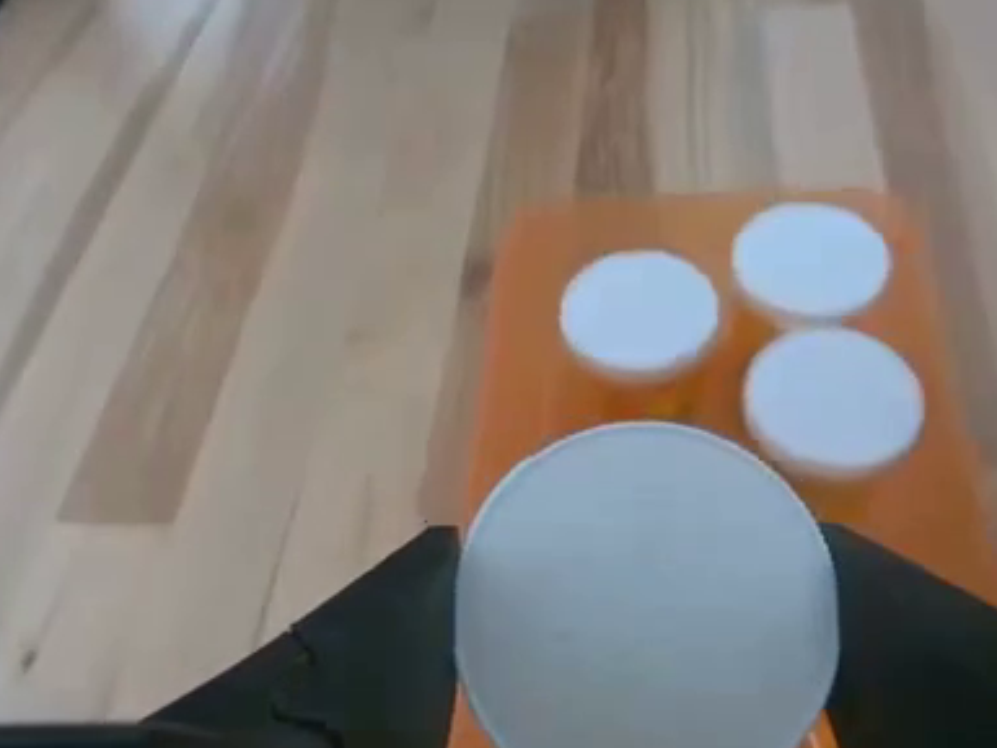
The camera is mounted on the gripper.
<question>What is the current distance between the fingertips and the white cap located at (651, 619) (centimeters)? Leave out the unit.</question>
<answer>1.5</answer>
